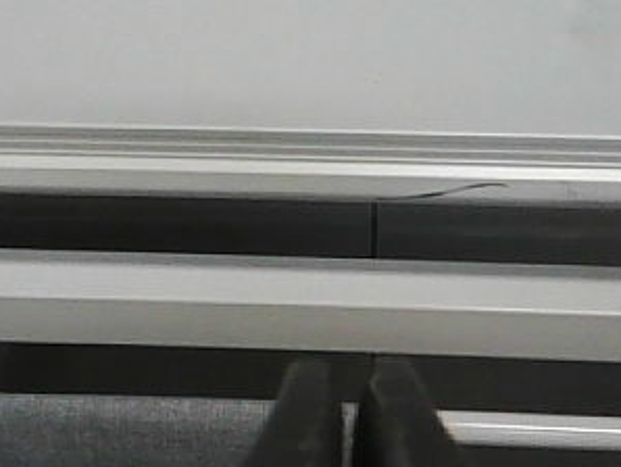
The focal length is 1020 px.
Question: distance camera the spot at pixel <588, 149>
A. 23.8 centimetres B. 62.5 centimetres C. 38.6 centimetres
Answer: A

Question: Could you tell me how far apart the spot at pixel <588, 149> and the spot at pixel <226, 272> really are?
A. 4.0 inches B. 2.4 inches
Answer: A

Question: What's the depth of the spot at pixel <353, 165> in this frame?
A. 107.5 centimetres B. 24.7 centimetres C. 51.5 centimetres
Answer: B

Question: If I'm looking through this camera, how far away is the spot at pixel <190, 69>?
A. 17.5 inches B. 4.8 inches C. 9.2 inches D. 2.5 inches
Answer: C

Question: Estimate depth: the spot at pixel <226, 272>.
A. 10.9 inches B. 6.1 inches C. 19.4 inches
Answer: A

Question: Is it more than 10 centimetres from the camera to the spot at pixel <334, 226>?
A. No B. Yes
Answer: B

